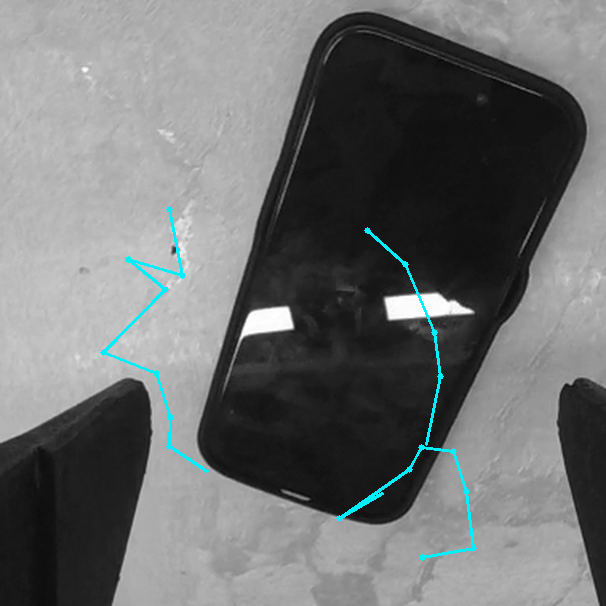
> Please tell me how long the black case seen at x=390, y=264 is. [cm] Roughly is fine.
15 cm
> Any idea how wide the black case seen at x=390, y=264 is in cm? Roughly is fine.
8 cm
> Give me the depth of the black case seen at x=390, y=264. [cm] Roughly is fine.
20 cm
